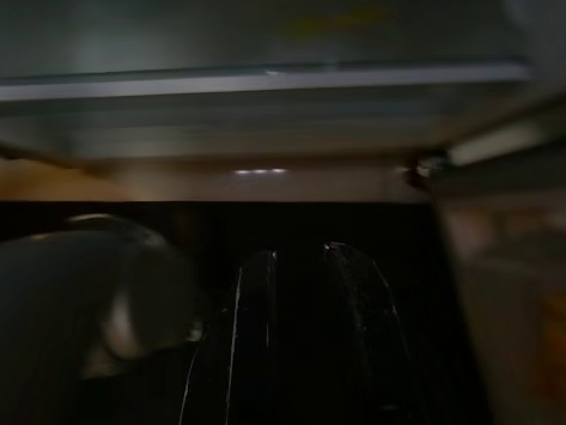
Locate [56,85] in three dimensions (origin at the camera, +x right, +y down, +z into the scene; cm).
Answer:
(-20.1, -11.3, 41.5)

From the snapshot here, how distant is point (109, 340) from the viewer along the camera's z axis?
28.9 cm

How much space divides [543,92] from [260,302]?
404mm

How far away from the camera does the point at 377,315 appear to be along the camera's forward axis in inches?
2.99

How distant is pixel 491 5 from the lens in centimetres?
42.2

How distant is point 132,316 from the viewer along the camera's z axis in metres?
0.311

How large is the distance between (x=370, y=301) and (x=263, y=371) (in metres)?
0.021

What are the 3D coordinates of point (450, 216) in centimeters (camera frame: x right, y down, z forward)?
(21.5, 0.4, 63.6)

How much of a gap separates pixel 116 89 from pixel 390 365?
1.334ft

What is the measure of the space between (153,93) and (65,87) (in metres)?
0.079

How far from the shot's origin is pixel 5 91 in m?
0.411

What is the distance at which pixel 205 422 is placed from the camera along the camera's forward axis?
2.50 inches

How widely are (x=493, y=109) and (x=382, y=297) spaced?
46.2cm

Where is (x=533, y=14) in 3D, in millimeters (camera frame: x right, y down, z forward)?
(199, -158, 386)

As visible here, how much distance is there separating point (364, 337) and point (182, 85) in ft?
1.259

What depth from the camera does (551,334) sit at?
38.1 cm

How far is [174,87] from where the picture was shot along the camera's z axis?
1.376 ft

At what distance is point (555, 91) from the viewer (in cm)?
38.7
